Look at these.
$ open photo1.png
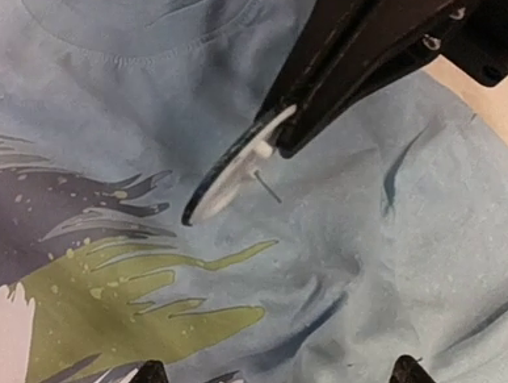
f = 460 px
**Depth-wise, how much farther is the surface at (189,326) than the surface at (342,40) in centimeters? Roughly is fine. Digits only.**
4

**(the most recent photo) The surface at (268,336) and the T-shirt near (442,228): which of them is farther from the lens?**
T-shirt near (442,228)

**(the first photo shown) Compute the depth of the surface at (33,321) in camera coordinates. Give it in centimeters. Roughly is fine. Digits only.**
17

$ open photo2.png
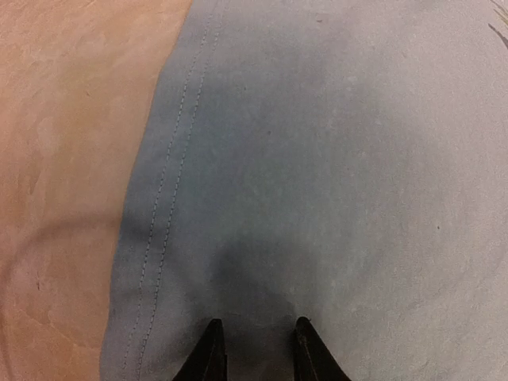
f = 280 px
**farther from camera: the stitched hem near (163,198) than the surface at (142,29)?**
No.

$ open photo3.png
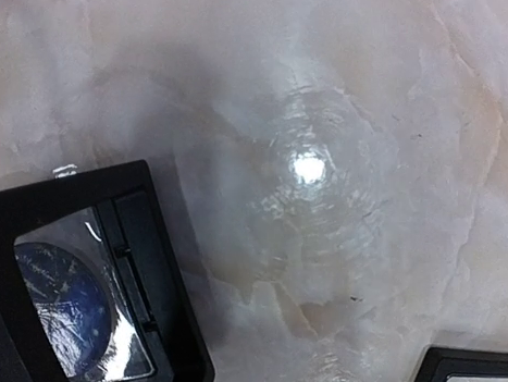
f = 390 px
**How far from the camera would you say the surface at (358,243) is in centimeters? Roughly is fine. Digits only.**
12

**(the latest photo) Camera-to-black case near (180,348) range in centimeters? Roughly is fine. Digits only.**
10

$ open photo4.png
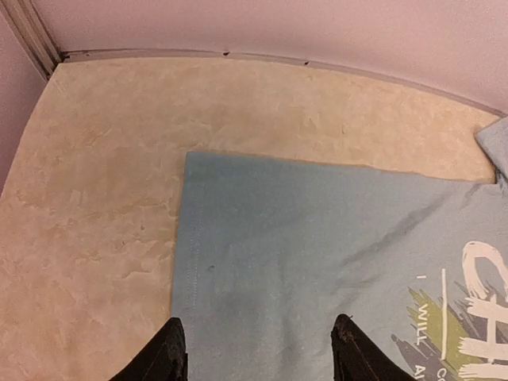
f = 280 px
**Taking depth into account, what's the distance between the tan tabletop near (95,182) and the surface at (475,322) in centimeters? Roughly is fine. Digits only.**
43

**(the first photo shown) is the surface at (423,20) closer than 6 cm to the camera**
No.

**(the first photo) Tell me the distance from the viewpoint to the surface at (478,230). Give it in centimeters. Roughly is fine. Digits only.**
20

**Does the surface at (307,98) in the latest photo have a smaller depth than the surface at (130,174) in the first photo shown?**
No.

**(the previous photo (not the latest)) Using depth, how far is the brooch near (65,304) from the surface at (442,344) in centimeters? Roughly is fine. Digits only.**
13

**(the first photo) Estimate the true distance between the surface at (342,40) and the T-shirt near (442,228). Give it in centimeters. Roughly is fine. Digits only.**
12

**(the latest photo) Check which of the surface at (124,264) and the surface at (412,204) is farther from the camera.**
surface at (412,204)

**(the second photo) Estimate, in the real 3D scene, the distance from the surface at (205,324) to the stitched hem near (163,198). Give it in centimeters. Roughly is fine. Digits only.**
5

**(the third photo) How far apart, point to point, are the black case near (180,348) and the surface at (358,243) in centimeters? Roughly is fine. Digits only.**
6

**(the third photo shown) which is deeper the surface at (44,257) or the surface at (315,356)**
surface at (315,356)

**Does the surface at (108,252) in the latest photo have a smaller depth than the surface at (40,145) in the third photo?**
No.

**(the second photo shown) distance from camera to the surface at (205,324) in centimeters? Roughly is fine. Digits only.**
10

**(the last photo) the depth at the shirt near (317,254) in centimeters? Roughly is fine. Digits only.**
24

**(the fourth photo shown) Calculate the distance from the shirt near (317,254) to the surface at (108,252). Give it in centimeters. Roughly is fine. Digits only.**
19

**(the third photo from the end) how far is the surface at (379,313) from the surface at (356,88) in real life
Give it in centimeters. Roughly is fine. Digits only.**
9

